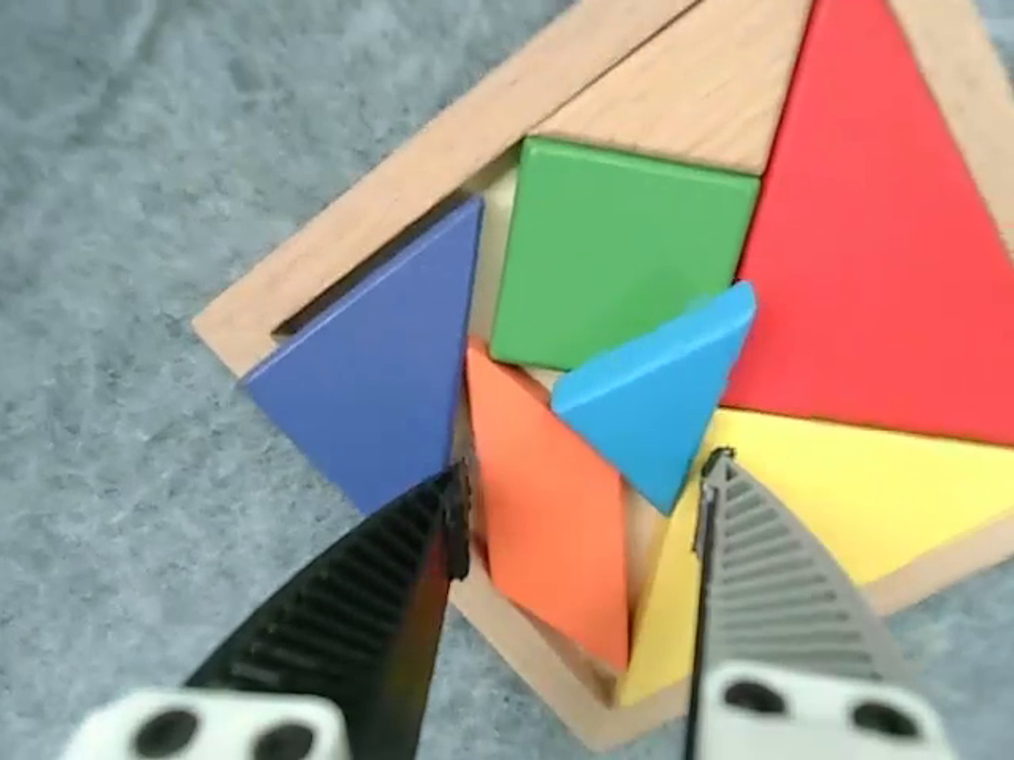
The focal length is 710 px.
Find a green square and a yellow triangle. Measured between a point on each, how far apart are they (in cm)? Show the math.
Green square: pixel (618, 254), depth ≈ 10.8 cm
Yellow triangle: pixel (824, 491), depth ≈ 12.3 cm
Offset in the image plane ≈ 5.3 cm
Depth offset = 12.3 - 10.8 = 1.5 cm
Distance = √(offset in the image plane² + depth offset²) = √(5.3² + 1.5²) = 5.5 cm
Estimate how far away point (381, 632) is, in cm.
9.1
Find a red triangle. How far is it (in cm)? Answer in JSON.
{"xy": [864, 238], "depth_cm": 10.6}
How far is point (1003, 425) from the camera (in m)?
0.117
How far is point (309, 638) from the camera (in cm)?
8.8
